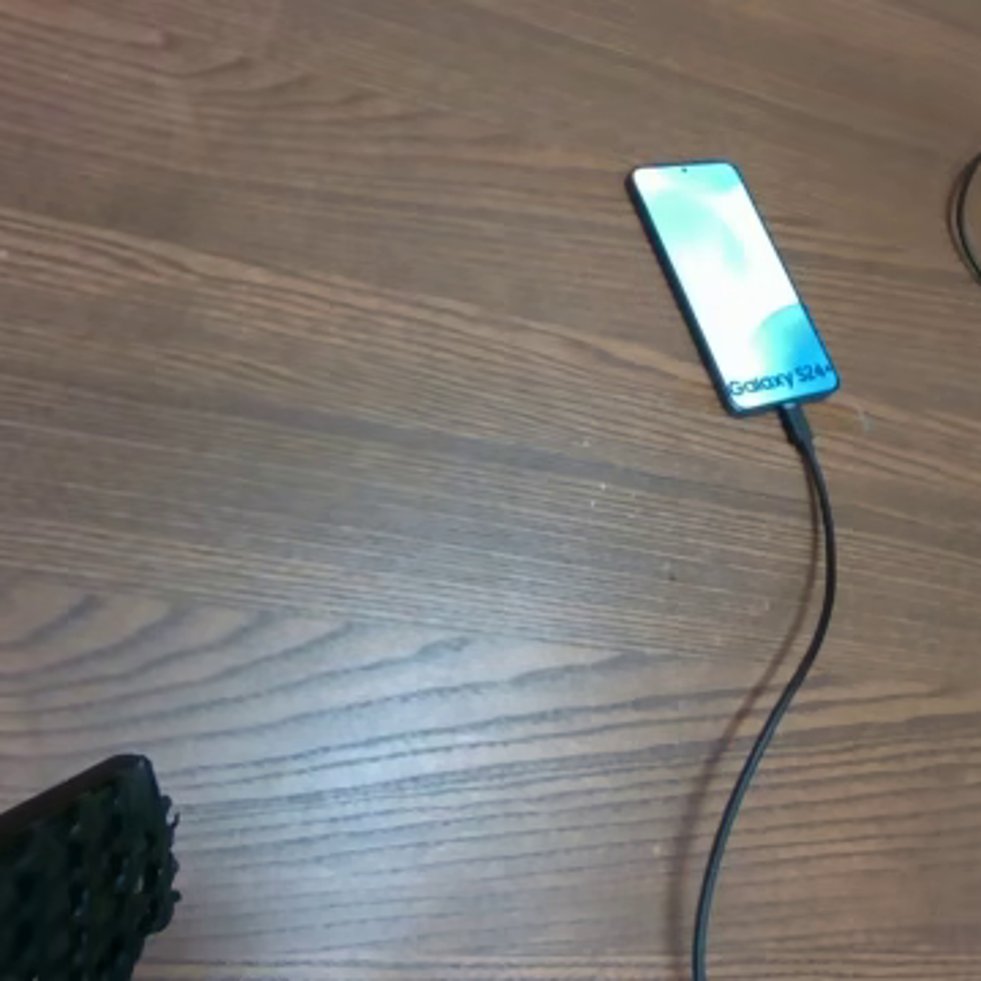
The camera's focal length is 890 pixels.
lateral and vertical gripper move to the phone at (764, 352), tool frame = right: 9.3 centimeters, down: 7.2 centimeters
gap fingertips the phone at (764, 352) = 41.2 centimeters
